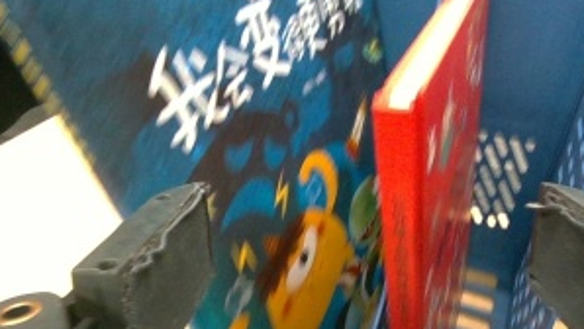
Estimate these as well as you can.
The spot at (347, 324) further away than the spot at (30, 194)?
No
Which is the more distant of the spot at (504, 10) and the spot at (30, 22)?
The spot at (504, 10)
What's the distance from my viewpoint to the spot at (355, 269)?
About 28.0 cm
